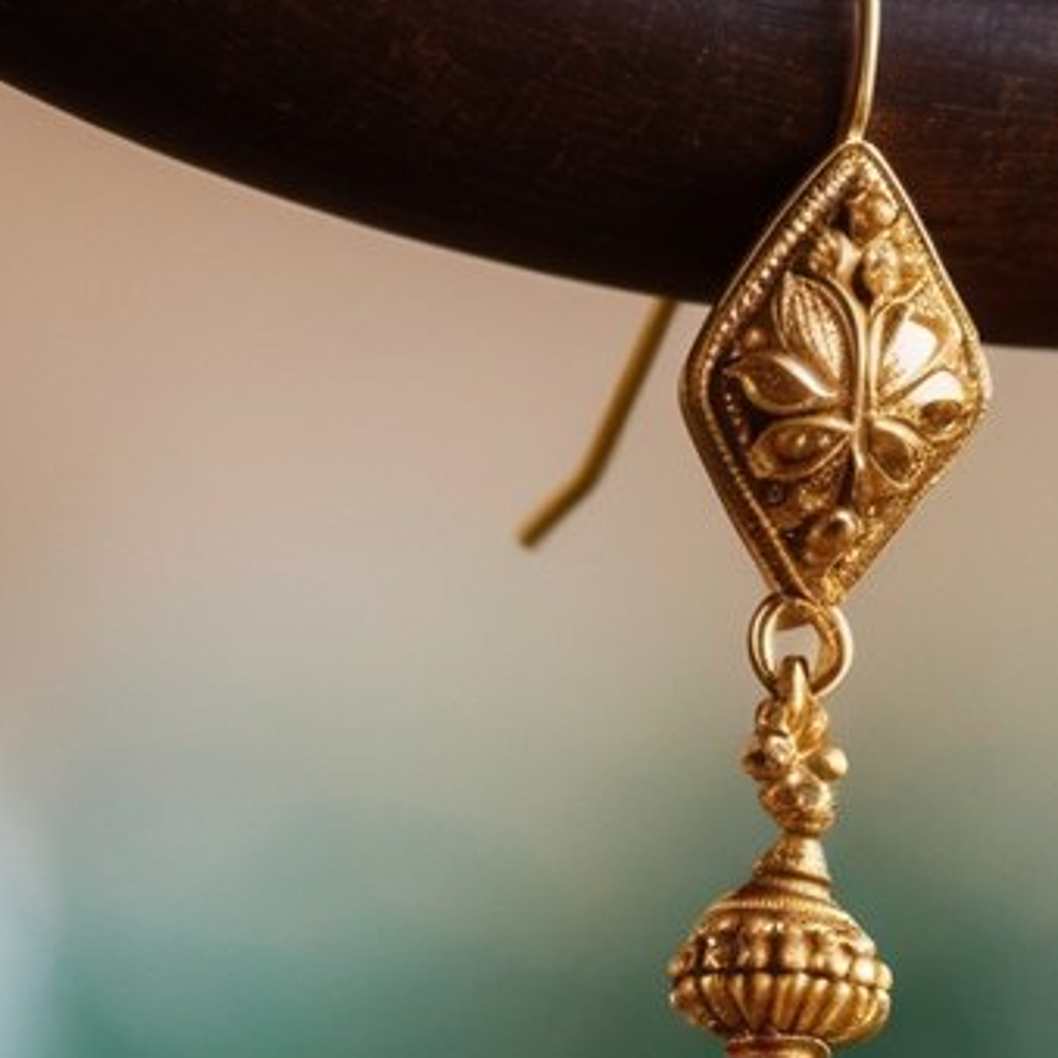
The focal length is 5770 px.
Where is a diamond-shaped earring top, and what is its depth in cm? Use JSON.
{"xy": [834, 379], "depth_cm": 15.6}
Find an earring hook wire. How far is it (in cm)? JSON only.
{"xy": [669, 307], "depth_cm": 16.7}
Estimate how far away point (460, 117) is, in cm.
15.0
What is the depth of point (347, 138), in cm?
15.0
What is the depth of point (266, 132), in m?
0.150
